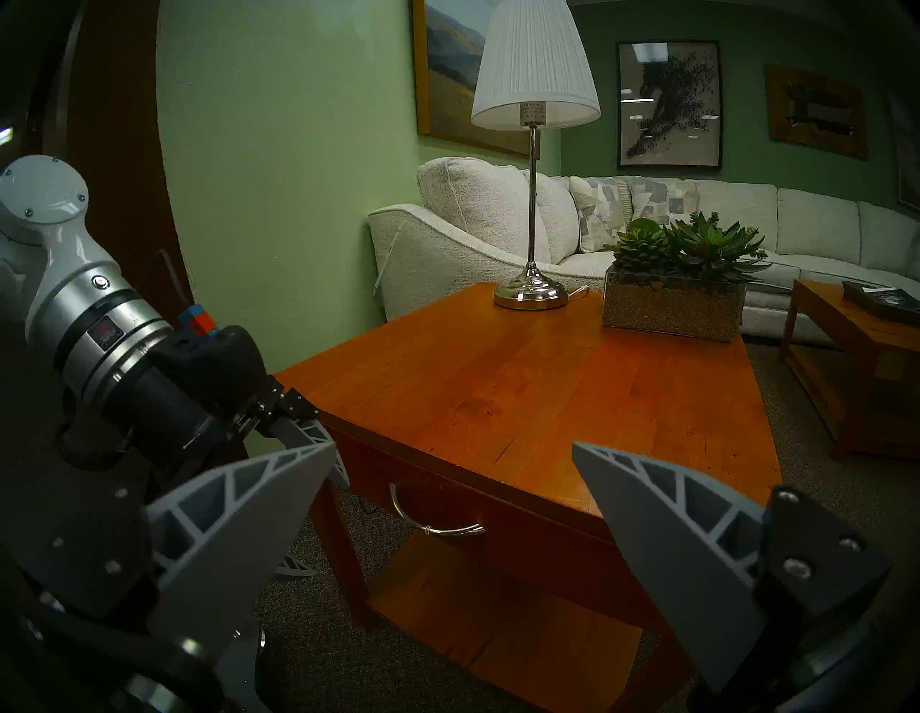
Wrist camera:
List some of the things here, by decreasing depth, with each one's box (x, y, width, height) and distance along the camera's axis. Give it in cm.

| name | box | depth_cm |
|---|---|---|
| black framed picture | [616, 41, 108, 128] | 220.5 |
| patterned throw pillow | [630, 177, 69, 48] | 216.1 |
| patterned throw pillow | [569, 176, 63, 77] | 197.8 |
| gold framed landscape painting | [413, 0, 116, 155] | 116.8 |
| silver table lamp | [471, 0, 130, 309] | 47.1 |
| green succulent planter | [603, 262, 143, 80] | 47.1 |
| wooden coffee table | [277, 284, 504, 427] | 36.1 |

